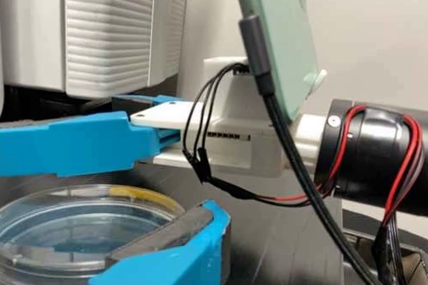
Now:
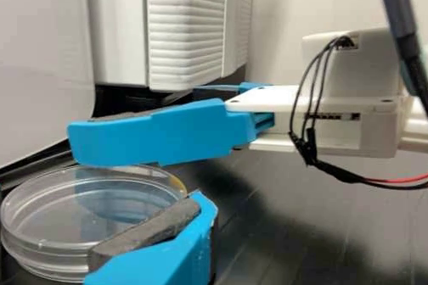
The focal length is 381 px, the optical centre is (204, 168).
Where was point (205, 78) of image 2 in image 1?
[127, 86]
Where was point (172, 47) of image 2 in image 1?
[91, 54]
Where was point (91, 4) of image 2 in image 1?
[5, 2]
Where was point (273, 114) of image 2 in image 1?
[178, 130]
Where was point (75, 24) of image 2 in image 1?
out of view
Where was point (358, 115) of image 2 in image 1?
[250, 137]
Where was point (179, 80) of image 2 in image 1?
[98, 87]
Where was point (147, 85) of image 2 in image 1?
[63, 90]
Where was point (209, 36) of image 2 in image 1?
[132, 45]
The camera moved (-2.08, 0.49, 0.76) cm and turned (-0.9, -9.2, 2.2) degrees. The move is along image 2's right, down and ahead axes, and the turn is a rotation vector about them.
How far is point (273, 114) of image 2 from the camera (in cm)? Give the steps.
Same point in image 1: (178, 130)
Lens distortion: small
Without the rotation = (178, 130) rotated by (0.9, 9.2, -2.2) degrees = (238, 124)
Disparity in x = 238 − 273 = -35 px
Pixels from centre = 238 − 204 = 34 px
Depth = (focal length × move right − pixels from centre × move ahead) ÷ disparity = (381 × (-2.08) − 34 × 0.76) ÷ (-35) = (-792.48 − 25.84) ÷ (-35) = -818.32 ÷ (-35) = 23.4 cm
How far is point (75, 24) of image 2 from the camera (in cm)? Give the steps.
Same point in image 1: out of view, so can't triangulate
Estimated depth ≈ 31.8 cm
